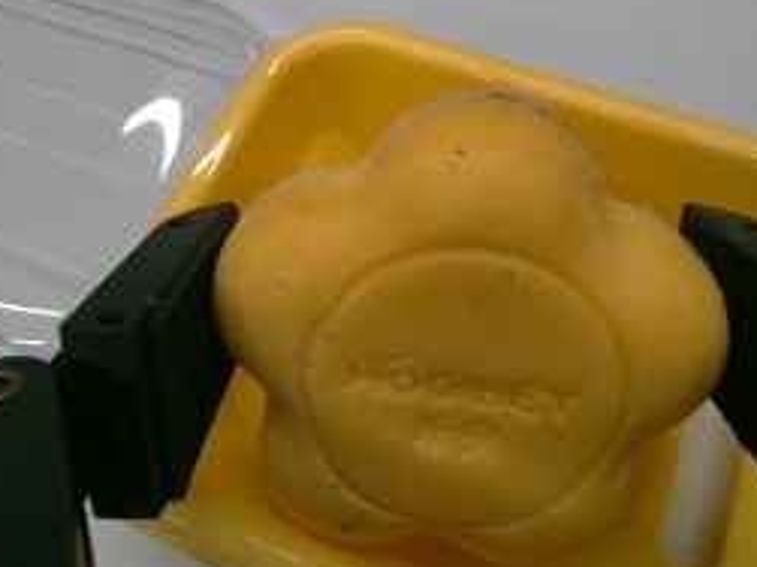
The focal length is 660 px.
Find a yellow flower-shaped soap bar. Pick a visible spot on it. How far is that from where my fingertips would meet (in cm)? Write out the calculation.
Where the fingertips would meet: pixel (451, 261), depth ~ 11.2 cm
Yellow flower-shaped soap bar: pixel (468, 312), depth ~ 6.5 cm
Forward = object depth - fingertip depth = 6.5 - 11.2 = -4.7 cm
Right of the fingertips ~ -0.2 cm
Down from the fingertips ~ 0.2 cm
Total distance = sqrt(forward**2 + right**2 + down**2) = sqrt((-4.7)**2 + (-0.2)**2 + 0.2**2) = 4.7 cm
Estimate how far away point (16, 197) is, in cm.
15.4
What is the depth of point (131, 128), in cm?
16.1
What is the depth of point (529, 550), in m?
0.068
